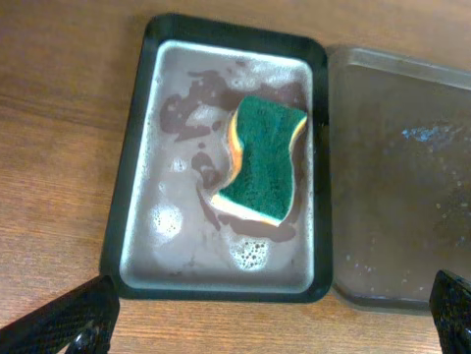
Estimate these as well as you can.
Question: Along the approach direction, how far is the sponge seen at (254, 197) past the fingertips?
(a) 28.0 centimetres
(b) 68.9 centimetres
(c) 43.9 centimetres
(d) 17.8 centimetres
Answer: d

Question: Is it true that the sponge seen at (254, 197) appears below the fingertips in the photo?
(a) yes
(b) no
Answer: b

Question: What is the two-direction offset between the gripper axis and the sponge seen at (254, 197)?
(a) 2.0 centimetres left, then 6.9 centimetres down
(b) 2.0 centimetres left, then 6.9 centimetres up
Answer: a

